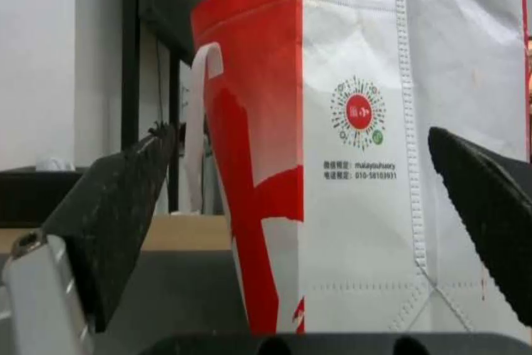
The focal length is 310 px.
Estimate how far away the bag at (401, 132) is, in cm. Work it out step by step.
Actual size ≈ 29.3 cm
Edges: (187, 127), (526, 135)
Size in pixels = √((526 − 187)² + (135 − 127)²) = 339 px
Distance = focal length × actual size ÷ size in pixels = 310 × 29.3 ÷ 339 = 26.8 cm
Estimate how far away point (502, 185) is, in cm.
8.6
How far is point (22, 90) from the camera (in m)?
0.813
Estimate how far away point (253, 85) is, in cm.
26.0
